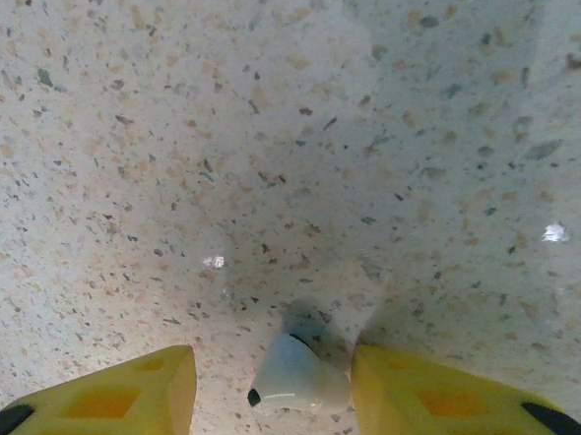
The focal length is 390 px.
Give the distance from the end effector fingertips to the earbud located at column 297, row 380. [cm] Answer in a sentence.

The earbud located at column 297, row 380 lies roughly 1.1 cm from the fingertips.

